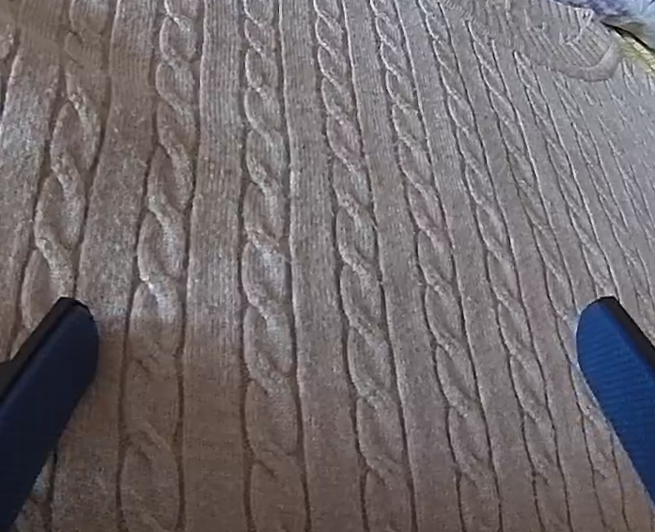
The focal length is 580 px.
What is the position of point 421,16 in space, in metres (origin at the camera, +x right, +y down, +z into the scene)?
(0.044, -0.113, 0.245)

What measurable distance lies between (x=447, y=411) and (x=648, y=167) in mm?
219

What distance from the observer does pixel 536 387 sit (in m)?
0.162

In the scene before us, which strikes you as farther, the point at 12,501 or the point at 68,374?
the point at 68,374

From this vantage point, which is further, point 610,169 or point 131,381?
point 610,169

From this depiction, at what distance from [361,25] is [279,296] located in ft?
0.431

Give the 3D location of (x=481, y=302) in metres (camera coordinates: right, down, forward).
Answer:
(0.046, 0.012, 0.170)

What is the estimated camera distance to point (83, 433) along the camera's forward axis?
0.336 ft

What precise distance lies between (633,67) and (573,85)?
0.099 m

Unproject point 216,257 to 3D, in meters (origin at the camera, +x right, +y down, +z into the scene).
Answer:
(-0.027, -0.002, 0.137)

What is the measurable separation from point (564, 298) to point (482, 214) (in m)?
0.042

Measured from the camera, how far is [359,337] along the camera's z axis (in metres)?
0.145

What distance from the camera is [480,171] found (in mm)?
203

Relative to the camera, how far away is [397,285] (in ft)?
0.520

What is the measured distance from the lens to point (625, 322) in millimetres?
97

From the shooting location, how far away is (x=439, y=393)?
146mm

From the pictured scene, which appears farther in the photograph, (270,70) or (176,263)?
(270,70)

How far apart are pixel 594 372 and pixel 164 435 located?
85 millimetres

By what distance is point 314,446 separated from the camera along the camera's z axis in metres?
0.123

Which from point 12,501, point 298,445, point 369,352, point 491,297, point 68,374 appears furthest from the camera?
point 491,297

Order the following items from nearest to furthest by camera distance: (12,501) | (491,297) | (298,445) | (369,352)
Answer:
(12,501), (298,445), (369,352), (491,297)

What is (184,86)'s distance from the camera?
6.24 inches

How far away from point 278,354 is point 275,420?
0.016 metres
